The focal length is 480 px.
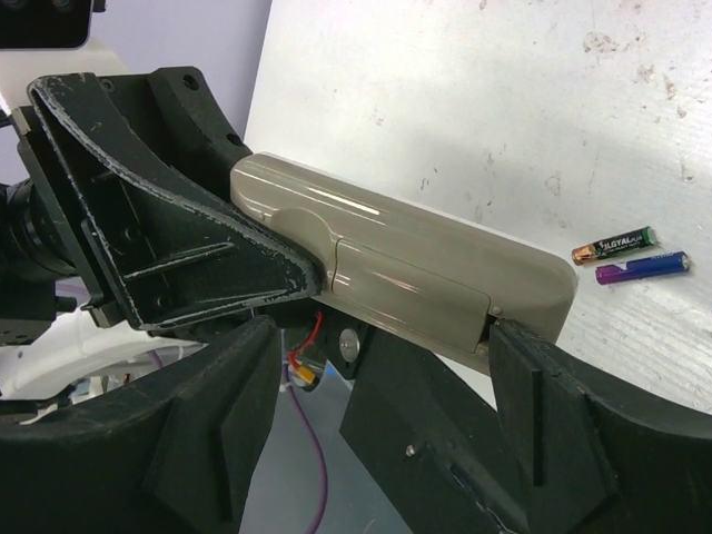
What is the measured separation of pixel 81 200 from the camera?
18.8 centimetres

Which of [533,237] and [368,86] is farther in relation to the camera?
[368,86]

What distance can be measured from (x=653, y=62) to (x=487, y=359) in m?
0.189

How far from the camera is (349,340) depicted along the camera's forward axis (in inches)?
17.09

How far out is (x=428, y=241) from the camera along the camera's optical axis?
153 mm

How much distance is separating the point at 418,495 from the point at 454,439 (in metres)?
0.061

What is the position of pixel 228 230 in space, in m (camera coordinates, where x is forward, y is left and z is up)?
(0.179, 0.046, 0.013)

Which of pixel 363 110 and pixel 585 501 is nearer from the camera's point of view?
pixel 585 501

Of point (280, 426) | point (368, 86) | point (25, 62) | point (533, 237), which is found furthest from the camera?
point (280, 426)

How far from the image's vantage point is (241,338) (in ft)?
0.401

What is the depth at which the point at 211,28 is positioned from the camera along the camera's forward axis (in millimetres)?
601

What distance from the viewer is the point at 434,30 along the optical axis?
0.363m

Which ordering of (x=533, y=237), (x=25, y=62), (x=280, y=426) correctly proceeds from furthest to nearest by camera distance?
(x=280, y=426) → (x=533, y=237) → (x=25, y=62)

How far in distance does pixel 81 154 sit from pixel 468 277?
14.9cm

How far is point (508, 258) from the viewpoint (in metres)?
0.145

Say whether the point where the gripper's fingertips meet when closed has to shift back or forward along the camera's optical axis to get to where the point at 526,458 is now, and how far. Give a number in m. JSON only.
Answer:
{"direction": "back", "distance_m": 0.040}

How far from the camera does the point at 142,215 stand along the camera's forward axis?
19.7cm

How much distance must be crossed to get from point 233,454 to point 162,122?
0.536ft

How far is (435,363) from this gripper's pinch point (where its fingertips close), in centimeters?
22.0

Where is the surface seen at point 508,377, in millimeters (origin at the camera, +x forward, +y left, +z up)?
(126, -41, -30)

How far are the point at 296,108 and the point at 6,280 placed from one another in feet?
1.149

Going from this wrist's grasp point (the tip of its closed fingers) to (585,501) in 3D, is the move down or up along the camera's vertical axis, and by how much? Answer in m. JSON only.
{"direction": "down", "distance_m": 0.021}

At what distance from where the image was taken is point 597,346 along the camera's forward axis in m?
0.253

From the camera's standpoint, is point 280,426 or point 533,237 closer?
point 533,237

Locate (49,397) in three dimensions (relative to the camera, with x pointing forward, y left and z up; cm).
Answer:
(47.3, 28.6, -12.3)

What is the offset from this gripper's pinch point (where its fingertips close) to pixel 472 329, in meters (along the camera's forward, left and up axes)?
(0.001, -0.028, -0.002)

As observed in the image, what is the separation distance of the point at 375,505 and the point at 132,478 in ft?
1.261
